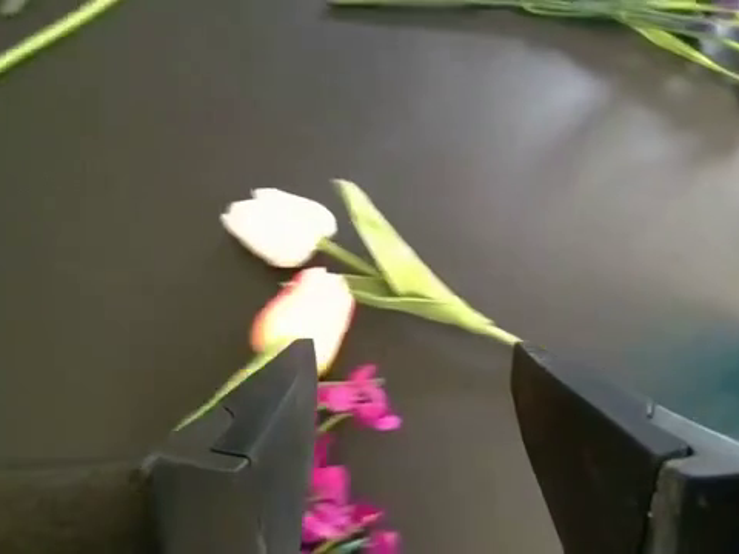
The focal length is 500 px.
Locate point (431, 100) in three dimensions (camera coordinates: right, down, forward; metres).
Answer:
(0.036, -0.100, 0.284)

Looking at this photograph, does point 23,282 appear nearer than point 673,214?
Yes

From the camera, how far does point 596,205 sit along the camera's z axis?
28.1 centimetres

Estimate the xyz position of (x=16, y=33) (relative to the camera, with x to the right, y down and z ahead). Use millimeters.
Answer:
(-182, -126, 262)

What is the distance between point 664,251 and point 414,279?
0.504ft

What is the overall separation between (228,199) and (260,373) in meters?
0.185

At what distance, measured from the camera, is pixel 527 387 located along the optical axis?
95mm

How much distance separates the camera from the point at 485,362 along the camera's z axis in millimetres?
248

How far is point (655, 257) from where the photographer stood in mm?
277

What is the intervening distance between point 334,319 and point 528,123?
0.550 ft

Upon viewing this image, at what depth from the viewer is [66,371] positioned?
0.730ft

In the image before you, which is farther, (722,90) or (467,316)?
(722,90)

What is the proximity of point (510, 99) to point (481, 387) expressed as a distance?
0.553ft

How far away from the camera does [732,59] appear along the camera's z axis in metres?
0.325

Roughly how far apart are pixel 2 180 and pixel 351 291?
0.174m

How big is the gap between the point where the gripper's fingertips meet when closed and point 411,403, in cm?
13.5

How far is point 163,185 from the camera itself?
251 millimetres

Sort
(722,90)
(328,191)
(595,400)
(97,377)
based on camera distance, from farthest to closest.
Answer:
(722,90) > (328,191) > (97,377) > (595,400)

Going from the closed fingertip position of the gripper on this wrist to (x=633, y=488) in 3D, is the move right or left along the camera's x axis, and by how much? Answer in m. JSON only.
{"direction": "right", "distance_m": 0.020}

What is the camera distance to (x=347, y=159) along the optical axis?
0.878 ft

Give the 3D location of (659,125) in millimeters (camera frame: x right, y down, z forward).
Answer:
(180, -94, 303)

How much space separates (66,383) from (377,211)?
16.4 cm

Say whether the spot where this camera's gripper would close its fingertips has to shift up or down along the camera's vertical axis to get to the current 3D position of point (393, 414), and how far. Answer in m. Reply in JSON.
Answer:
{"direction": "down", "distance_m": 0.046}

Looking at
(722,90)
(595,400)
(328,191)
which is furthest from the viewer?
(722,90)

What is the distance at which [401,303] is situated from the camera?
24.0cm

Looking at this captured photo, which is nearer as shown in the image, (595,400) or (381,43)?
(595,400)

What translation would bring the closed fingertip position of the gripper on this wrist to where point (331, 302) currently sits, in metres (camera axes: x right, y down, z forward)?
(-0.030, -0.008, 0.112)
